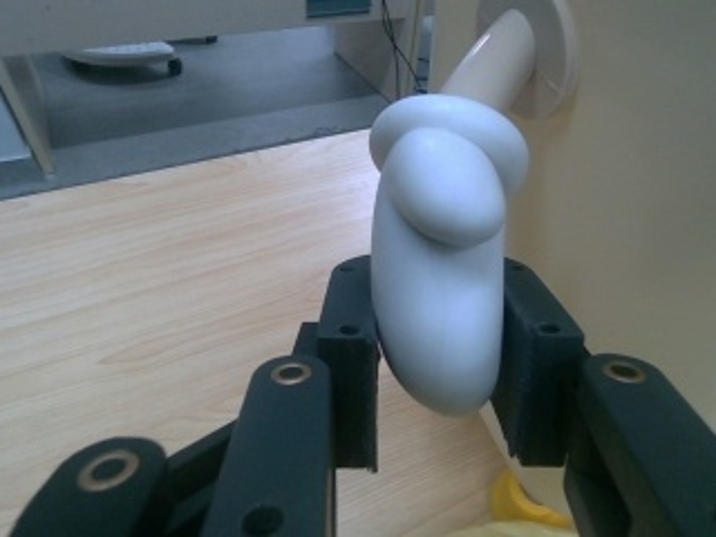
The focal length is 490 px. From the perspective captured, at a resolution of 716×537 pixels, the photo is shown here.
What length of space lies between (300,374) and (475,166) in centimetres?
4.4

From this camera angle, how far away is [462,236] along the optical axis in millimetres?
80

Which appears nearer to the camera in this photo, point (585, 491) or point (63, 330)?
point (585, 491)

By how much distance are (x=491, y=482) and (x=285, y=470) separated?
0.222m

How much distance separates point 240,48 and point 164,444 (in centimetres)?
204.8

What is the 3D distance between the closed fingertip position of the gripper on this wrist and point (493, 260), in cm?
2.9

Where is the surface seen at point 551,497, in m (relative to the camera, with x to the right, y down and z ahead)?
(0.081, 0.096, 0.199)

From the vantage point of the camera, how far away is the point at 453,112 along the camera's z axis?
87mm

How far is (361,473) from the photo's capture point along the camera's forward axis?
24.3 cm

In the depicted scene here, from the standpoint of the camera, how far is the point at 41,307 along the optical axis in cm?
30.2

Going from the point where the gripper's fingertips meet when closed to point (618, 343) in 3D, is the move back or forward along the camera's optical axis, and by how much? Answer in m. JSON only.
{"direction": "forward", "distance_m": 0.033}

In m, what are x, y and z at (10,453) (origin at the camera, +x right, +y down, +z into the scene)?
(-0.168, 0.089, 0.238)

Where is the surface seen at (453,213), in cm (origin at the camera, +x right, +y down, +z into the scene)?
(1.5, -0.9, 7.8)

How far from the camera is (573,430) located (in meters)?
0.074

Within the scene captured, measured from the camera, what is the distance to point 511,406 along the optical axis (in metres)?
0.082

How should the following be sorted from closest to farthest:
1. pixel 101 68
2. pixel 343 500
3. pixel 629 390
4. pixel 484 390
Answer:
pixel 629 390 < pixel 484 390 < pixel 343 500 < pixel 101 68

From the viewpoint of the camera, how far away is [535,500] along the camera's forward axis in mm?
210

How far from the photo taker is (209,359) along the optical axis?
11.18 inches

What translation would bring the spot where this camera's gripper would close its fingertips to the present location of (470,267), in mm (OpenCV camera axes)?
(5, -7, -28)

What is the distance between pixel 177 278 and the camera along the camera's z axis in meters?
0.327

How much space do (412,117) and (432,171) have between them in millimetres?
16

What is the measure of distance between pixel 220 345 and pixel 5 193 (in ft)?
4.322

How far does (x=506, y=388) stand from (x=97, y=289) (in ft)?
0.986

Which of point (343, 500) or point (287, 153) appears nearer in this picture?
point (343, 500)

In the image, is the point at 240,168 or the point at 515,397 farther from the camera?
the point at 240,168

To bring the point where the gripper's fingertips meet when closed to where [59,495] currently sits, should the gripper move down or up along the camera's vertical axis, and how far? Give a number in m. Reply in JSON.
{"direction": "down", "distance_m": 0.018}

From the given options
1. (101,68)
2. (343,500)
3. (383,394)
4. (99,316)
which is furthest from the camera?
(101,68)
